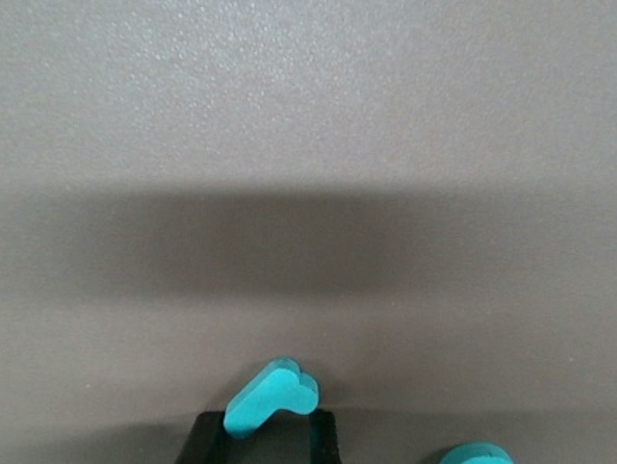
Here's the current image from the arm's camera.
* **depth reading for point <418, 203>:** 149 millimeters
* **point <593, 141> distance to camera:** 150 millimeters
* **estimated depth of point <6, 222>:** 142 millimeters
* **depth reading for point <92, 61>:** 137 millimeters
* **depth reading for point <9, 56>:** 136 millimeters
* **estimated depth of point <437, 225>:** 151 millimeters
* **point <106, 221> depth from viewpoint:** 144 millimeters
